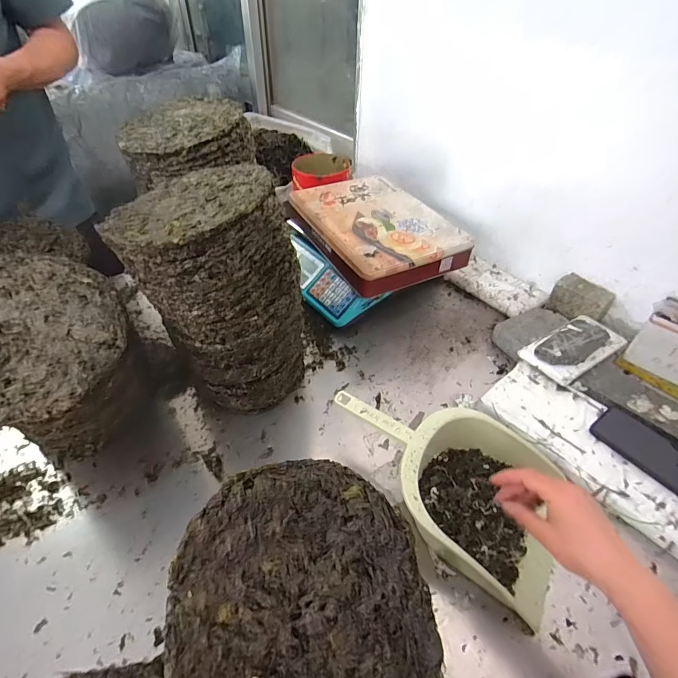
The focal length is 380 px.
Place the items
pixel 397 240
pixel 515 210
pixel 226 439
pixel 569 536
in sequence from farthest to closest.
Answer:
pixel 515 210, pixel 397 240, pixel 226 439, pixel 569 536

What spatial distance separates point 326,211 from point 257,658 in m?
0.826

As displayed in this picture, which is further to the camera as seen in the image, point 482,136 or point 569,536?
point 482,136

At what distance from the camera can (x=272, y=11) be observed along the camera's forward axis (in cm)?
142.2

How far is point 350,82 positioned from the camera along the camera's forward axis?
128.2 centimetres

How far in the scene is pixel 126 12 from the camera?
1.378 meters

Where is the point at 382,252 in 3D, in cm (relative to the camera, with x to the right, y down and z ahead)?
(8.9, -17.6, 77.8)

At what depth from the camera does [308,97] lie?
1.494 meters

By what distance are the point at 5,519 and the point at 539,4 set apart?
1301 millimetres

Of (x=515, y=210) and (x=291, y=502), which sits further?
(x=515, y=210)

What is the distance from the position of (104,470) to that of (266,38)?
1643mm

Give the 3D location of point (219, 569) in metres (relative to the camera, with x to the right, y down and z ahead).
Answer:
(-0.089, 0.173, 0.289)

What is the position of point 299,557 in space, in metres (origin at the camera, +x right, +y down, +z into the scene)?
(-0.031, 0.175, 0.307)

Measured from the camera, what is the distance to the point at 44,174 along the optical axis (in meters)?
0.916

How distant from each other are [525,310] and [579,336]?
155mm

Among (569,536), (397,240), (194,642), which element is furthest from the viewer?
(397,240)

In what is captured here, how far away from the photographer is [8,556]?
51.2cm

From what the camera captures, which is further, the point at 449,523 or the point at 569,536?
the point at 449,523

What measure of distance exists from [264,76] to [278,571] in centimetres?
181.2

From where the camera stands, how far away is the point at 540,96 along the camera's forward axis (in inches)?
33.14

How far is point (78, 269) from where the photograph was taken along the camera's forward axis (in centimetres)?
48.6

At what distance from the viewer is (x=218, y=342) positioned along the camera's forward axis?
0.511 meters

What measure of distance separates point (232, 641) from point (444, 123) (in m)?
1.121
